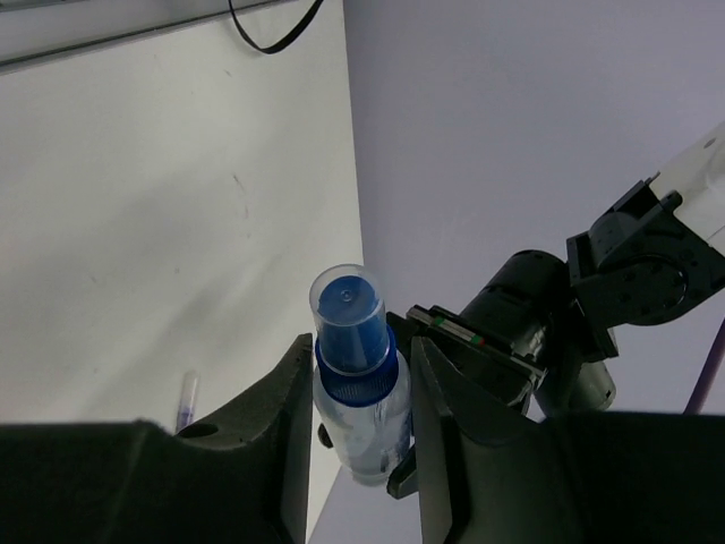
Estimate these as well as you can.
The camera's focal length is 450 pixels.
[request] When you look at this picture and think about how far things are from the camera, which would you say is nearer, pixel (639, 256) or pixel (627, 347)? Return JSON.
[reply] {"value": "pixel (639, 256)"}
[request] Which is farther from the spot the photo was taken from, pixel (457, 166) or pixel (30, 103)? Return JSON.
[reply] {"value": "pixel (457, 166)"}
[request] Estimate the camera's range to pixel (544, 337). [centimetres] Return JSON.
[reply] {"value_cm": 27.6}
[request] does the camera sit more than 30 centimeters from pixel (49, 139)
Return JSON.
[reply] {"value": false}
[request] How much distance separates the camera from pixel (64, 50)? [centimetres] Return JSON.
[reply] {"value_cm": 22.4}
